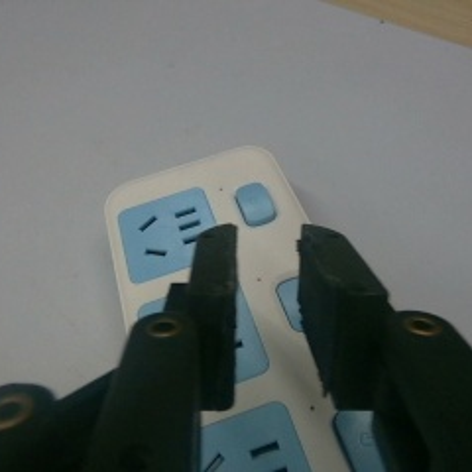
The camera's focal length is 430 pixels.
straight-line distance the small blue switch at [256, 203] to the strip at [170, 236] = 3 centimeters.
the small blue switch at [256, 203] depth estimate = 15 centimeters.
